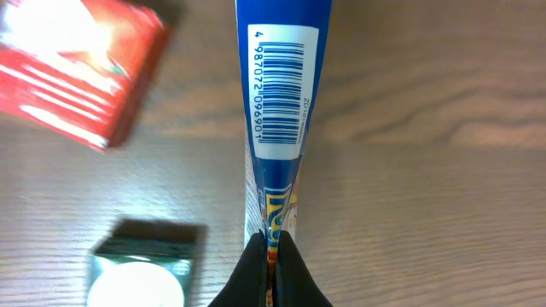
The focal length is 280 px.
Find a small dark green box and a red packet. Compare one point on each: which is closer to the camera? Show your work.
Small dark green box: pixel (141, 269), depth ≈ 17.3 cm
Red packet: pixel (80, 52), depth ≈ 14.5 cm
Depths: 14.5 < 17.3
Answer: red packet
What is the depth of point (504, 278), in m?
0.24
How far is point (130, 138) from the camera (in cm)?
18.6
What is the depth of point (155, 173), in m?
0.19
